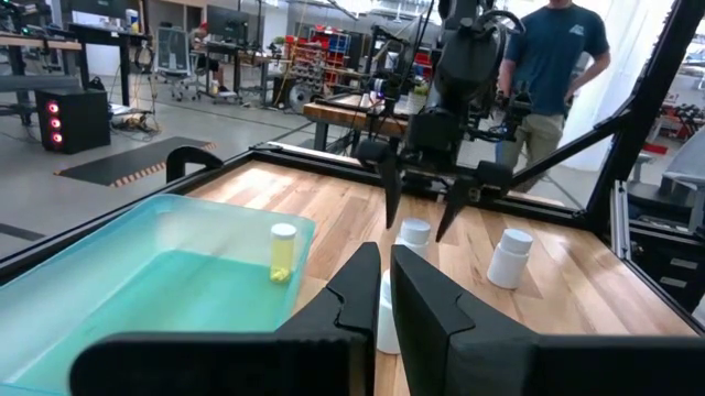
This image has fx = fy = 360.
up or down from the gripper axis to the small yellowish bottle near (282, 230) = down
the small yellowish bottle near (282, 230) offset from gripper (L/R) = left 0.089 m
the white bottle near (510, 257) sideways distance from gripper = right 0.187 m
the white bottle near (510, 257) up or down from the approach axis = down
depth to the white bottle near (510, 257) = 0.454 m
